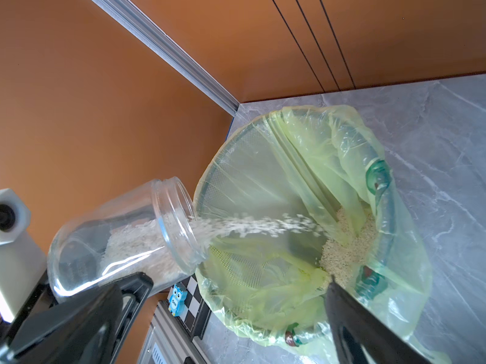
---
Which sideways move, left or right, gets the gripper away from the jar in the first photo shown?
right
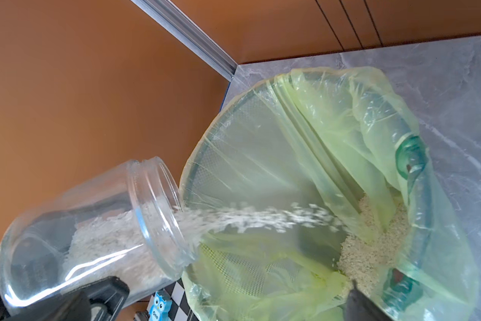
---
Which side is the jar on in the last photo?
left
